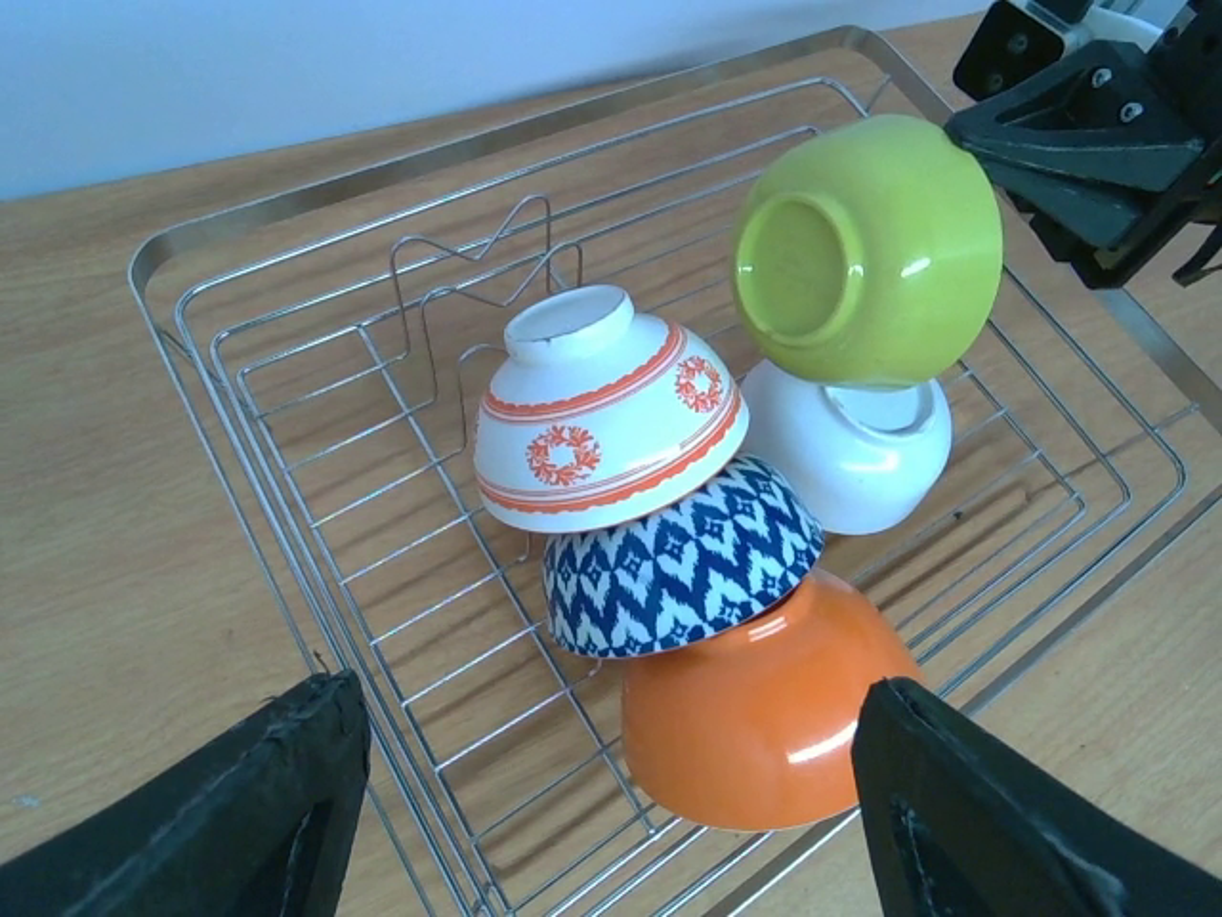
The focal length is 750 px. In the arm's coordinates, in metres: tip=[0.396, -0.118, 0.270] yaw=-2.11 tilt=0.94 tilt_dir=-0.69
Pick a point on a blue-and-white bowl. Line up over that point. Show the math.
Blue-and-white bowl: at (673, 577)
Spot straight below the gripper: (497, 798)
Gap right in the image ≈ 0.047 m
Gap up in the image ≈ 0.064 m
Image right, in the arm's axes = (cos(yaw), sin(yaw)) = (cos(-2.11), sin(-2.11)) = (-0.513, -0.858)
Image up, in the arm's axes = (-sin(yaw), cos(yaw)) = (0.858, -0.513)
Move = gap right × image right + gap up × image up = 0.047 × (-0.513, -0.858) + 0.064 × (0.858, -0.513) = (0.031, -0.073) m
Goal = tip + move = (0.396, -0.118) + (0.031, -0.073) = (0.427, -0.191) m
Length of the move = √(0.031² + (-0.073)²) = 0.079 m
Lined up to begin with (within 0.02 m)? 0.079 ≥ 0.02, so no
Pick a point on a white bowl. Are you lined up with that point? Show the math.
White bowl: at (613, 411)
Spot straight below the gripper: (497, 798)
Gap right in the image ≈ 0.023 m
Gap up in the image ≈ 0.115 m
Image right, in the arm's axes = (cos(yaw), sin(yaw)) = (cos(-2.11), sin(-2.11)) = (-0.513, -0.858)
Image up, in the arm's axes = (-sin(yaw), cos(yaw)) = (0.858, -0.513)
Move = gap right × image right + gap up × image up = 0.023 × (-0.513, -0.858) + 0.115 × (0.858, -0.513) = (0.087, -0.079) m
Goal = tip + move = (0.396, -0.118) + (0.087, -0.079) = (0.483, -0.197) m
Length of the move = √(0.087² + (-0.079)²) = 0.118 m
Lined up (within 0.02 m)? 0.118 ≥ 0.02, so no
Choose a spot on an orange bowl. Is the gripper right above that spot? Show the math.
Orange bowl: at (739, 721)
Spot straight below the gripper: (497, 798)
Gap right in the image ≈ 0.069 m
Gap up in the image ≈ 0.020 m
Image right, in the arm's axes = (cos(yaw), sin(yaw)) = (cos(-2.11), sin(-2.11)) = (-0.513, -0.858)
Image up, in the arm's axes = (-sin(yaw), cos(yaw)) = (0.858, -0.513)
Move = gap right × image right + gap up × image up = 0.069 × (-0.513, -0.858) + 0.020 × (0.858, -0.513) = (-0.018, -0.069) m
Goal = tip + move = (0.396, -0.118) + (-0.018, -0.069) = (0.378, -0.187) m
Length of the move = √((-0.018)² + (-0.069)²) = 0.071 m
Lined up (within 0.02 m)? 0.071 ≥ 0.02, so no
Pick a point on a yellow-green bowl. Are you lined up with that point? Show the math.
Yellow-green bowl: at (867, 247)
Spot straight below the gripper: (497, 798)
Gap right in the image ≈ 0.103 m
Gap up in the image ≈ 0.167 m
Image right, in the arm's axes = (cos(yaw), sin(yaw)) = (cos(-2.11), sin(-2.11)) = (-0.513, -0.858)
Image up, in the arm's axes = (-sin(yaw), cos(yaw)) = (0.858, -0.513)
Move = gap right × image right + gap up × image up = 0.103 × (-0.513, -0.858) + 0.167 × (0.858, -0.513) = (0.090, -0.174) m
Goal = tip + move = (0.396, -0.118) + (0.090, -0.174) = (0.486, -0.292) m
Length of the move = √(0.090² + (-0.174)²) = 0.196 m
Lined up (within 0.02 m)? 0.196 ≥ 0.02, so no
